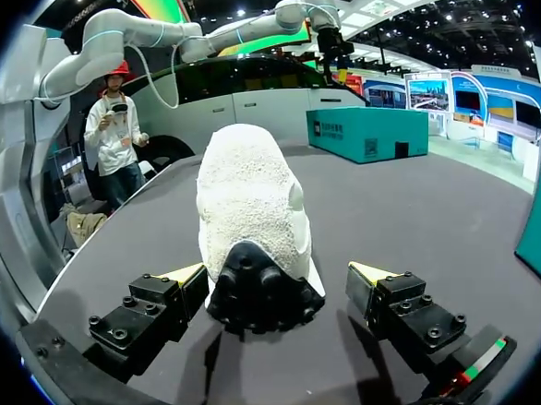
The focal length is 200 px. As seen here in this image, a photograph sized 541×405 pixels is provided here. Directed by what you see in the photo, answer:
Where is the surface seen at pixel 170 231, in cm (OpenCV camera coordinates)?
(-15.2, 4.4, 26.7)

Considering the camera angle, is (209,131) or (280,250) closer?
(280,250)

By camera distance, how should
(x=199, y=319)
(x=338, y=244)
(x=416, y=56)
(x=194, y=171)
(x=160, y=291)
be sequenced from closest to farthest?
1. (x=160, y=291)
2. (x=199, y=319)
3. (x=338, y=244)
4. (x=194, y=171)
5. (x=416, y=56)

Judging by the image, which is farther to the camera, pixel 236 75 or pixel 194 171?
pixel 236 75

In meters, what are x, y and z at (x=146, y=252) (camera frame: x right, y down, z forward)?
(-0.168, 0.068, 0.221)

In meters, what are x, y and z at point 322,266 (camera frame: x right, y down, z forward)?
(0.047, 0.059, 0.169)

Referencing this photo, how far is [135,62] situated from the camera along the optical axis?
7.940 feet

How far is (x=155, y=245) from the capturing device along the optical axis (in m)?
0.233

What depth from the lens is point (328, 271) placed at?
0.528 feet

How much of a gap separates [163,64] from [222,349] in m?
4.143

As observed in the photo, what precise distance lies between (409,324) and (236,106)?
2.677 m

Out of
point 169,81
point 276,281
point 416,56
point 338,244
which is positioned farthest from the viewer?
point 416,56

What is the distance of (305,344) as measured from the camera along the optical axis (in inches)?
4.03

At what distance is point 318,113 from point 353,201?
1.454 feet

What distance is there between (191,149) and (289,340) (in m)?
2.705

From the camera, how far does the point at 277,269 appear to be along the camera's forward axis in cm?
8.9

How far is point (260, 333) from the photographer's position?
0.377 ft

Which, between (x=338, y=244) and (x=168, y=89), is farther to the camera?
(x=168, y=89)

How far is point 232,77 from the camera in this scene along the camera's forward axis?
2.212 m

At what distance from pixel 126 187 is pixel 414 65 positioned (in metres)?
9.202

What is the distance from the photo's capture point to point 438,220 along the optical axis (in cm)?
18.5

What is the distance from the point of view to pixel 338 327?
0.356 ft

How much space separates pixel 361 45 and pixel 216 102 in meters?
6.181
